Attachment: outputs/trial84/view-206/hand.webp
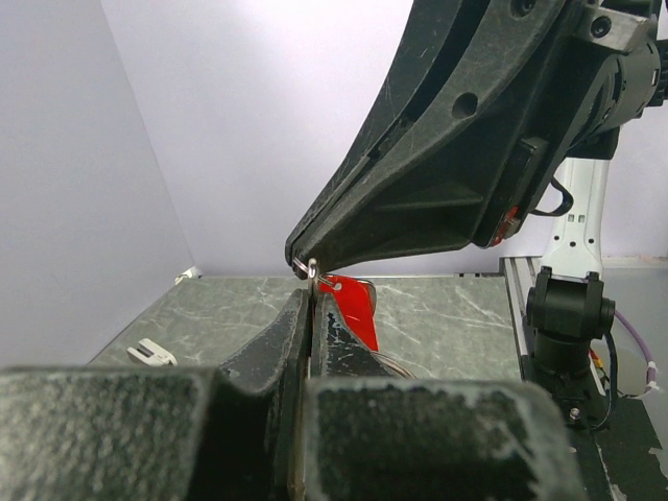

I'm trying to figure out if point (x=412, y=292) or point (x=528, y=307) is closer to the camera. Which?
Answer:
point (x=528, y=307)
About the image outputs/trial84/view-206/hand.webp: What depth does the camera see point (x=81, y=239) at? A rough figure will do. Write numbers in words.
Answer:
seventy-three centimetres
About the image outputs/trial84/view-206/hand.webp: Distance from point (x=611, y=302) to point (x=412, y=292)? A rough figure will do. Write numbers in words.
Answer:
thirty-four centimetres
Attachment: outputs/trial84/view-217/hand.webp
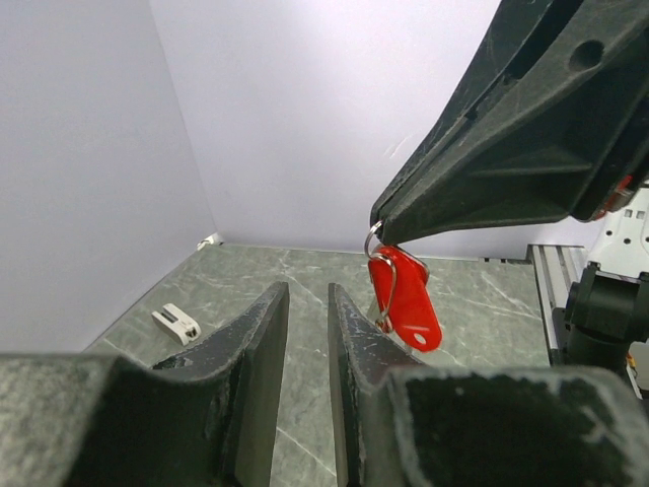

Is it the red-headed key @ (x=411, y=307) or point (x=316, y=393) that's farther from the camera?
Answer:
point (x=316, y=393)
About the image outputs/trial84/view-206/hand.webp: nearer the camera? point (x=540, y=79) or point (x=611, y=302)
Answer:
point (x=540, y=79)
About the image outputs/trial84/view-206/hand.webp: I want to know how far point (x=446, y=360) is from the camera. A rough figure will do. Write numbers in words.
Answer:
fifty-nine centimetres
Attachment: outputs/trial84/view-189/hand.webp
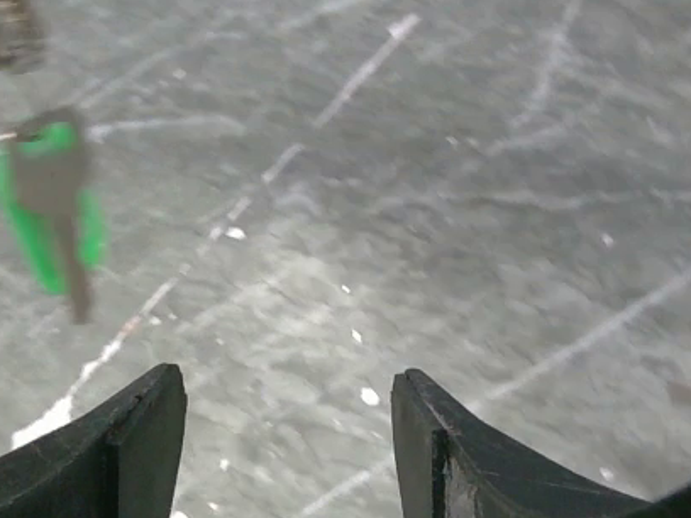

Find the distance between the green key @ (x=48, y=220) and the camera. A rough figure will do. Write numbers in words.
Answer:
thirty-six centimetres
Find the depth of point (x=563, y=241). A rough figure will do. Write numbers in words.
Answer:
thirty-one centimetres
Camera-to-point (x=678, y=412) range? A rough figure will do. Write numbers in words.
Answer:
twenty-seven centimetres
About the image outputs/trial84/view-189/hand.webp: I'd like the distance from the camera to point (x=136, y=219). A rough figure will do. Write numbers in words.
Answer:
thirty-five centimetres
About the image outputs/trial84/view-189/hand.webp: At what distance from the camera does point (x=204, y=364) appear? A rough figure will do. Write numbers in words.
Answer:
thirty centimetres
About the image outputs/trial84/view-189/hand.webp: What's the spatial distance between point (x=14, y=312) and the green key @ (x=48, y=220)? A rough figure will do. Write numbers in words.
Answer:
six centimetres
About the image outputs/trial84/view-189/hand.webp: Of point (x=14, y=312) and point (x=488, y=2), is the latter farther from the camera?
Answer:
yes
